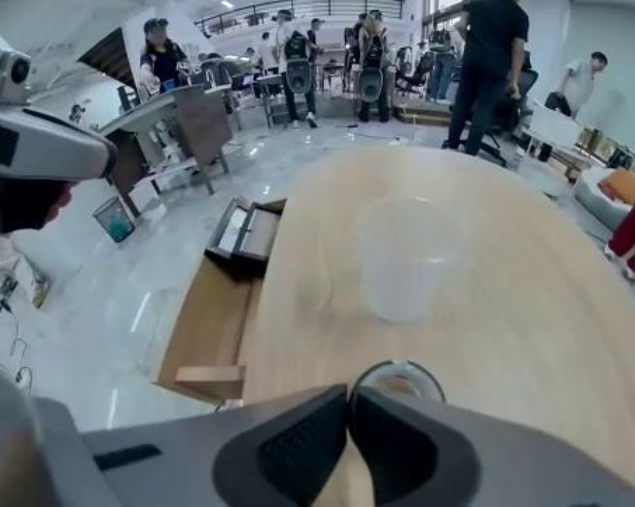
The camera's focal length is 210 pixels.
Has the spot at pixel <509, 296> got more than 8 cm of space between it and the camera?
yep
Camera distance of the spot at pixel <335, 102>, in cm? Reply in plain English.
From the viewpoint of this photo, the spot at pixel <335, 102> is 312.4 cm away.
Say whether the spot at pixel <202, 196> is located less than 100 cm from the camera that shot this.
nope
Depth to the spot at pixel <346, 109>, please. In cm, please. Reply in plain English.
The spot at pixel <346, 109> appears at a camera distance of 316.5 cm.
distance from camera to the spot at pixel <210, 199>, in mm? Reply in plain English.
The spot at pixel <210, 199> sits 1480 mm from the camera.
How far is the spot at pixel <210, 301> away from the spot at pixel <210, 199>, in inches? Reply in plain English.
A straight line from the spot at pixel <210, 301> to the spot at pixel <210, 199> would be 55.2 in long.
